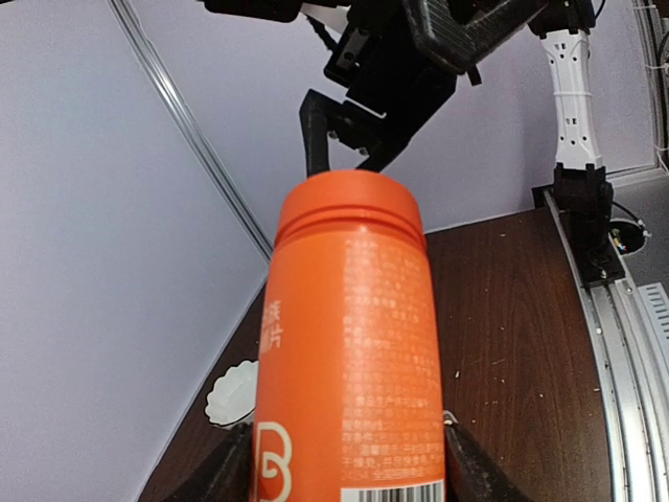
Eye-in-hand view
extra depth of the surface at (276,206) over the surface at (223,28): 26.9 centimetres
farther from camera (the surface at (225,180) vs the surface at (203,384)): The surface at (225,180)
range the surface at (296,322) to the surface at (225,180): 88.3 centimetres
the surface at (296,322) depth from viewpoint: 8.4 centimetres
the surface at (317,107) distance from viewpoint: 18.3 centimetres
